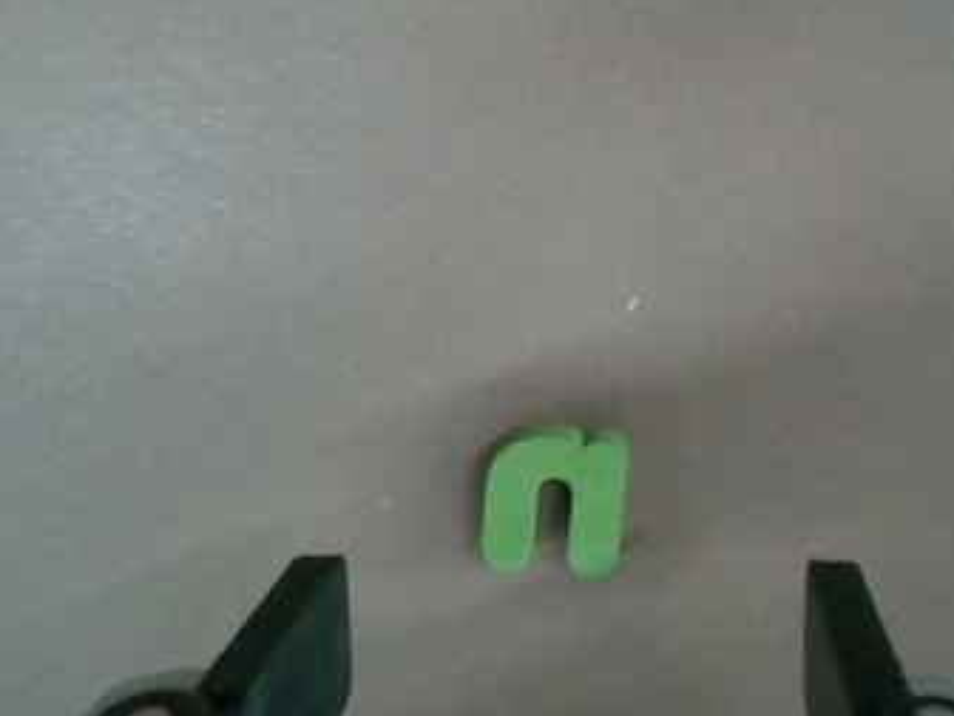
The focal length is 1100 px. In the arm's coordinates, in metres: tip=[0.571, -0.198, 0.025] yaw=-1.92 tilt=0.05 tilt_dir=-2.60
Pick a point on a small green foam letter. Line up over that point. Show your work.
Small green foam letter: at (597, 501)
Going straight down, the gripper lands at: (577, 575)
Offset right in the picture ~ 0.004 m
Offset up in the picture ~ 0.013 m
Picture right, in the arm's axes = (cos(yaw), sin(yaw)) = (cos(-1.92), sin(-1.92)) = (-0.342, -0.940)
Picture up, in the arm's axes = (-sin(yaw), cos(yaw)) = (0.940, -0.342)
Move = offset right * picture right + offset up * picture up = 0.004 * (-0.342, -0.940) + 0.013 * (0.940, -0.342) = (0.011, -0.008) m
Target = tip + move = (0.571, -0.198) + (0.011, -0.008) = (0.582, -0.206) m
Distance to move = sqrt(0.011**2 + (-0.008)**2) = 0.014 m
Lined up before the move (within 0.02 m)? 0.014 < 0.02, so yes
